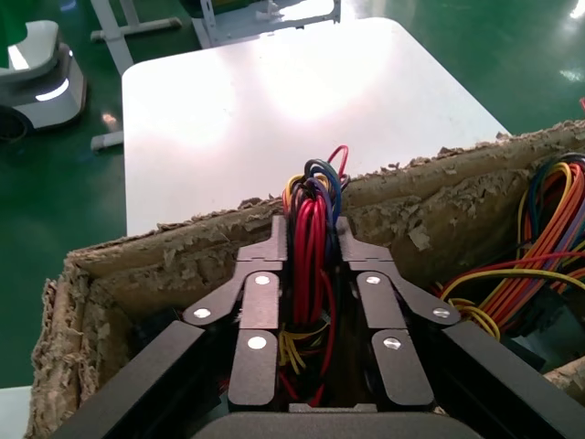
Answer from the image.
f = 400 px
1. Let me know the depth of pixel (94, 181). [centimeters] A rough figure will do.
146 cm
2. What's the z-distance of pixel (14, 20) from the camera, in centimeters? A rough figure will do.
114 cm
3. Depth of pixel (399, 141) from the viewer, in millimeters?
601 mm
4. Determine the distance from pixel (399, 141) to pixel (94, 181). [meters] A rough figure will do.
1.24 m
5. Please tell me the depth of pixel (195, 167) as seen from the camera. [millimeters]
596 mm
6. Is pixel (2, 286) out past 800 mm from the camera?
Yep
